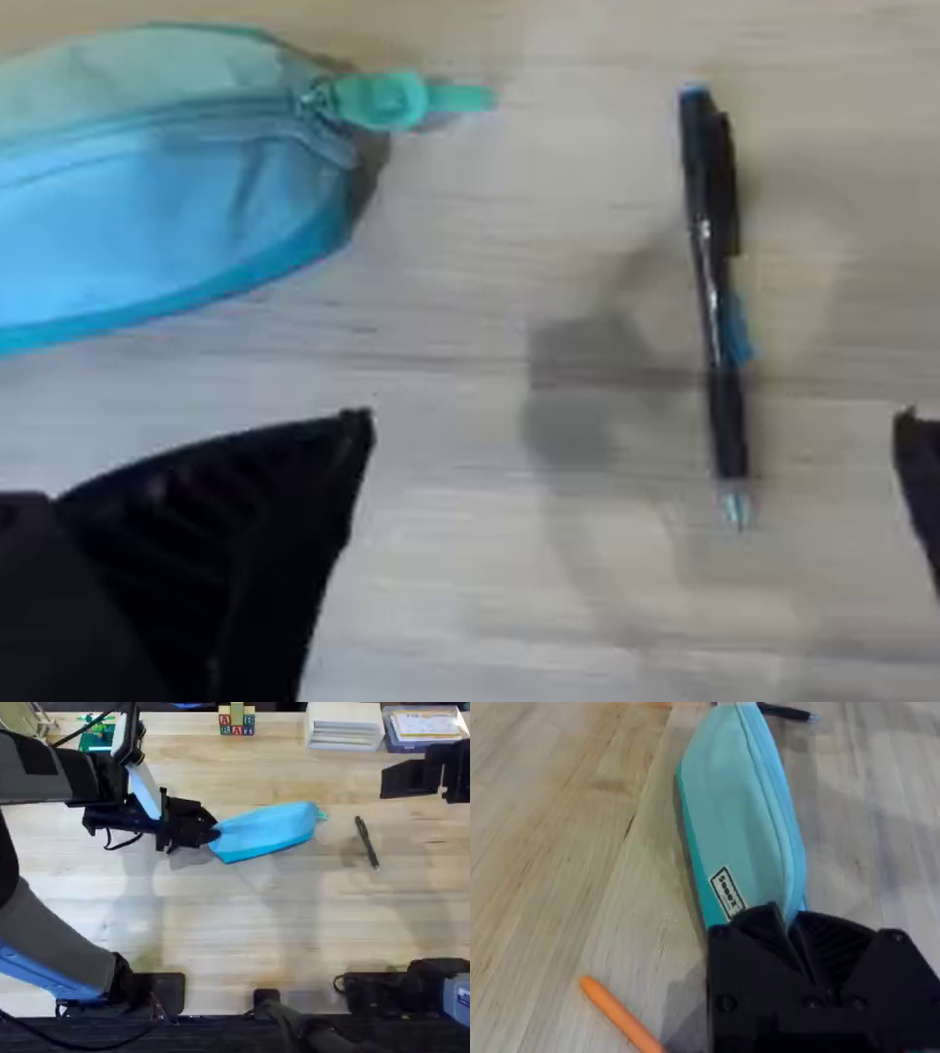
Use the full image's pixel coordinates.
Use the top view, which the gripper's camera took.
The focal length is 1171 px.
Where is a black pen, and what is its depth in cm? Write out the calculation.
Location: (711, 304)
Opposite edges: (701, 86), (740, 525)
Size in pixels = √((740 − 701)² + (525 − 86)²) = 441 px
Physical size ≈ 14.6 cm
Depth = focal length × physical size ÷ size in pixels = 1171 × 14.6 ÷ 441 = 38.8 cm
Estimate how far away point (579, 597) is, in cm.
40.1
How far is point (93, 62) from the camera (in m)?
0.339
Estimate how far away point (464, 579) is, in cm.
40.3
